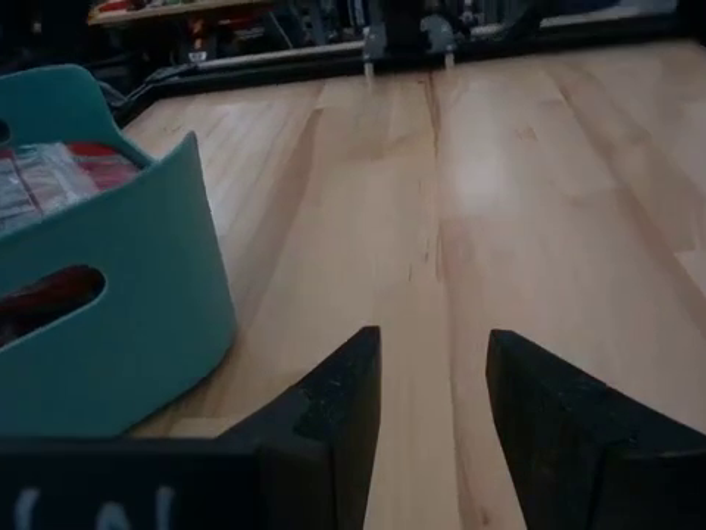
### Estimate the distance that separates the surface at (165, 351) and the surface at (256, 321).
About 64 mm

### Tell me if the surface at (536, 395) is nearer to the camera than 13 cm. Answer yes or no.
Yes

